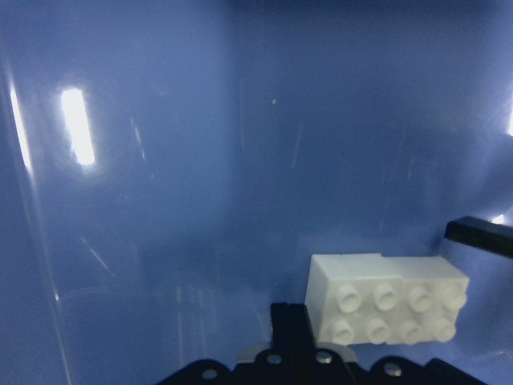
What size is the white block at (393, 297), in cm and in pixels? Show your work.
True size: about 6.8 cm
Opposite edges: (305, 299), (466, 297)
Size in the image = sqrt((466 - 305)^2 + (299 - 297)^2) = 161 px
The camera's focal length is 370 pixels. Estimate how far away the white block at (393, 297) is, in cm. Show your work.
Depth = focal length * true size / size in the image = 370 * 6.8 / 161 = 15.6 cm
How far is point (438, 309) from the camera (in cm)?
15.6
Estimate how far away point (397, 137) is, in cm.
15.0
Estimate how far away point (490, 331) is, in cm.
20.1
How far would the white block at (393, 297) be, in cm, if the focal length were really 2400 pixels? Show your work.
Depth = focal length * true size / size in the image = 2400 * 6.8 / 161 = 101.4 cm
